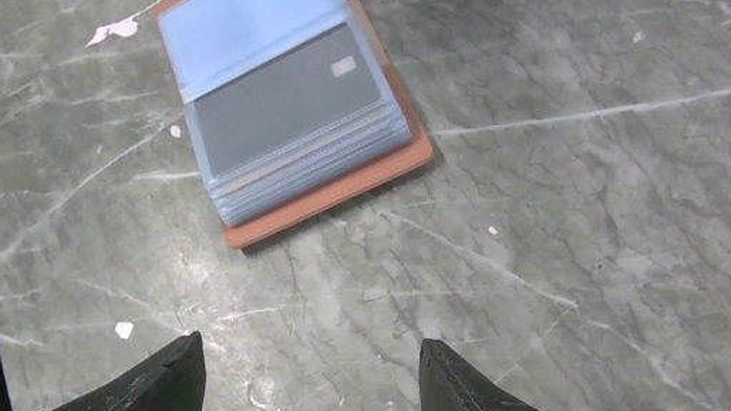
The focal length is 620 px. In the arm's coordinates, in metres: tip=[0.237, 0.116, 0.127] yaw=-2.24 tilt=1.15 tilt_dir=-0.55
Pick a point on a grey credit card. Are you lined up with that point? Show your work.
Grey credit card: pixel (313, 84)
Spot straight below the gripper: (396, 394)
Error right in the picture ≈ -0.030 m
Error up in the picture ≈ 0.141 m
Picture right, in the arm's axes = (cos(yaw), sin(yaw)) = (cos(-2.24), sin(-2.24)) = (-0.620, -0.784)
Picture up, in the arm's axes = (-sin(yaw), cos(yaw)) = (0.784, -0.620)
Move = error right * picture right + error up * picture up = -0.030 * (-0.620, -0.784) + 0.141 * (0.784, -0.620) = (0.129, -0.064) m
Goal = tip + move = (0.237, 0.116) + (0.129, -0.064) = (0.366, 0.052) m
Distance to move = sqrt(0.129^2 + (-0.064)^2) = 0.144 m
Lined up (within 0.02 m)? 0.144 >= 0.02, so no
